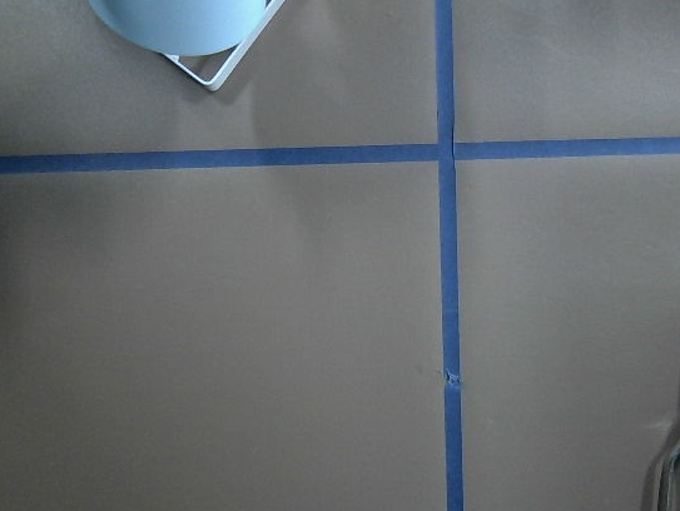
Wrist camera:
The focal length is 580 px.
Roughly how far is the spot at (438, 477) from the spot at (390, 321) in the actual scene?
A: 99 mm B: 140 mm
A
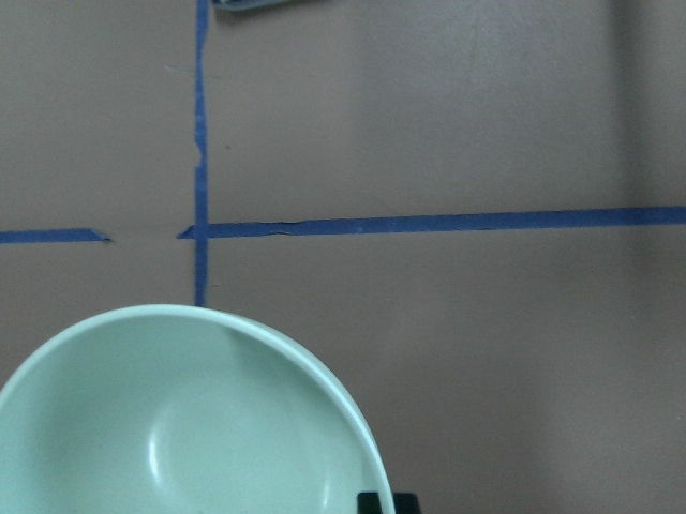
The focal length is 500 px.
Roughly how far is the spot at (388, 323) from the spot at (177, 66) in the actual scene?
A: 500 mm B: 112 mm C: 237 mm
C
